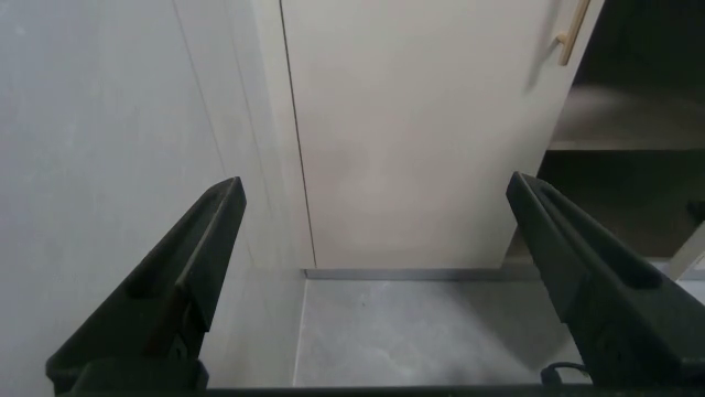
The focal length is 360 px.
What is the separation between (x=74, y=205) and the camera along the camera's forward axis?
0.15m

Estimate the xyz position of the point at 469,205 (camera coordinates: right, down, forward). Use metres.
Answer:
(0.206, 0.006, 0.632)

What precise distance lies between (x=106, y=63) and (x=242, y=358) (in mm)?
330

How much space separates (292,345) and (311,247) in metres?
0.19

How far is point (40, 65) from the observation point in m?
0.13

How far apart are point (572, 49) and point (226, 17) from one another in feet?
1.36

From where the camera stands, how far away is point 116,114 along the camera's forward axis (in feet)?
0.57

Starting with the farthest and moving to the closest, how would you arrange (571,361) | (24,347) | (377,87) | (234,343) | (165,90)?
(571,361)
(377,87)
(234,343)
(165,90)
(24,347)

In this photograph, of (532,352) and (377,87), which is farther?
(532,352)

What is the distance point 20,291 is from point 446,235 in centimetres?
63.1

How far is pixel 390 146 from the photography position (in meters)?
0.55

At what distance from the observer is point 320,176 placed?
0.58 meters

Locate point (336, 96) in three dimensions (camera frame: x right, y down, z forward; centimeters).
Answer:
(-2.3, -14.5, 49.1)

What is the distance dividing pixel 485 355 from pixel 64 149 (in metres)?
0.78

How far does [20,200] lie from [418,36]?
1.396ft

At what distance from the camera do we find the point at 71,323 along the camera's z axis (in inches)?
5.99

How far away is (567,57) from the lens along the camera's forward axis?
0.46 m

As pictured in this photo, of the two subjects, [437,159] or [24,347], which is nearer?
[24,347]

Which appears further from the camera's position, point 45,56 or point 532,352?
point 532,352

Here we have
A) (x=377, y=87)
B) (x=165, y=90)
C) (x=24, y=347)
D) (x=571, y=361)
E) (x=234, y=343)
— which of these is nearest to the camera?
(x=24, y=347)

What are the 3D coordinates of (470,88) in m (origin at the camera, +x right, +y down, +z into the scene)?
(0.161, -0.156, 0.489)

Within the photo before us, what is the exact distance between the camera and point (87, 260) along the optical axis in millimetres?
160

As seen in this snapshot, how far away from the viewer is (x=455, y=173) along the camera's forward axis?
585 millimetres
